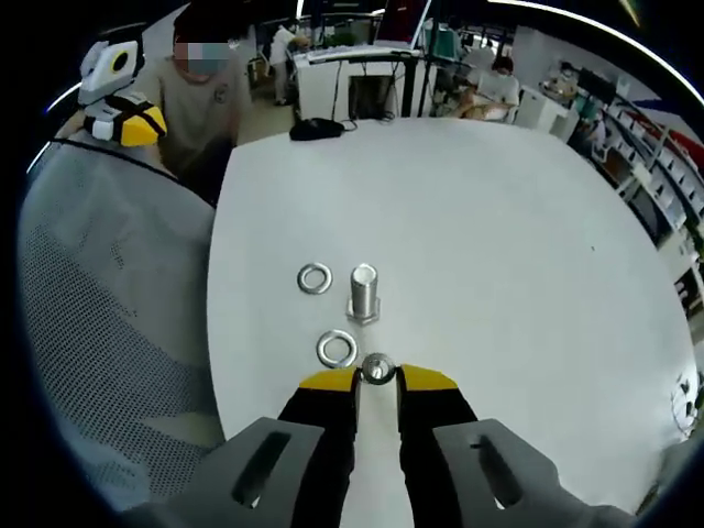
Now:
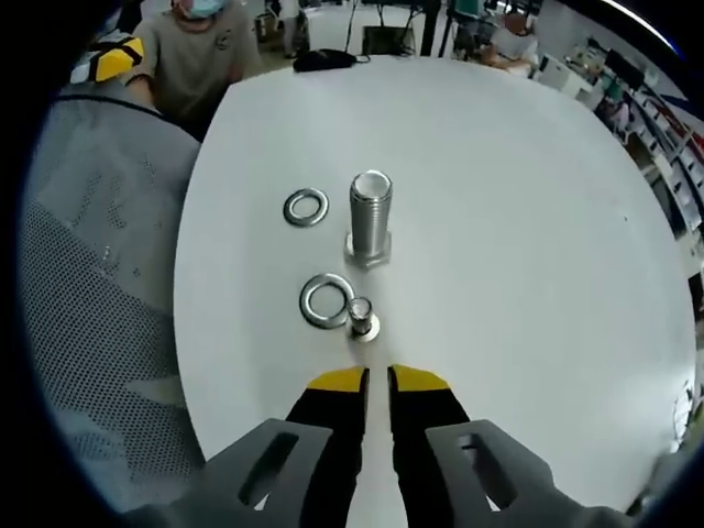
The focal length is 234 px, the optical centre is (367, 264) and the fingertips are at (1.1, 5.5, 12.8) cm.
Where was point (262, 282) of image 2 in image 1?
[285, 336]
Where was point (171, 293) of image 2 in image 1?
[199, 344]
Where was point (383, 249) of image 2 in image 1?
[374, 311]
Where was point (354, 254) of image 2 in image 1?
[354, 315]
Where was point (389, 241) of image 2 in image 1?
[379, 305]
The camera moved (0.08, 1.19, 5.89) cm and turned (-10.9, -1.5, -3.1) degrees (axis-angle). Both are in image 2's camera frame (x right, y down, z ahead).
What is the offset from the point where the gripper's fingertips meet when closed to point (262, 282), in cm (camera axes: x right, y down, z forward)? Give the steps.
In image 1: (285, 336)
Lens distortion: small
Corrected for the turn = (285, 336) rotated by (10.9, 1.5, 3.1) degrees = (292, 285)
Shift in x = 292 − 262 = 30 px
Pixels from centre = 292 − 367 = -75 px
Depth = (focal length × move right − pixels from centre × move ahead) / shift = (234 × 0.08 − (-75) × 5.89) / 30 = (18.72 − (-441.75)) / 30 = 460.47 / 30 = 15.3 cm
Right of the camera ≈ -7.5 cm
Down from the camera ≈ 1.3 cm
From the fingertips = (right, down, depth) − fingertips = (-7.5, 1.3, 15.3) − (1.1, 5.5, 12.8) = (-8.6, -4.2, 2.5) cm
Between the fingers? no
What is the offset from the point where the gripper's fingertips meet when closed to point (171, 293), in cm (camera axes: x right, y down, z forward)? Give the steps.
In image 1: (199, 344)
Lens distortion: too large to triangulate
Estimated depth ≈ 16.5 cm
Right of the camera ≈ -19.0 cm
Down from the camera ≈ 2.8 cm
From the fingertips = (right, down, depth) − fingertips = (-19.0, 2.8, 16.5) − (1.1, 5.5, 12.8) = (-20.1, -2.7, 3.7) cm
Between the fingers? no
